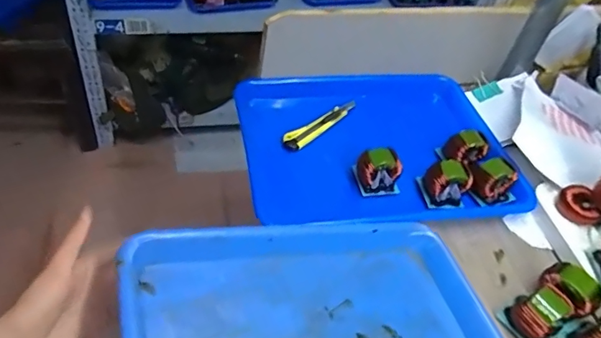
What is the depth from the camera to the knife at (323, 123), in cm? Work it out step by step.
Edges: (282, 144), (355, 105)
Physical size across the line of sight ~ 11.0 cm
Size in the image = sqrt((355 - 282)**2 + (144 - 105)**2) = 83 px
Focal length ~ 460 px
Depth = focal length * physical size / size in the image = 460 * 11.0 / 83 = 61.0 cm
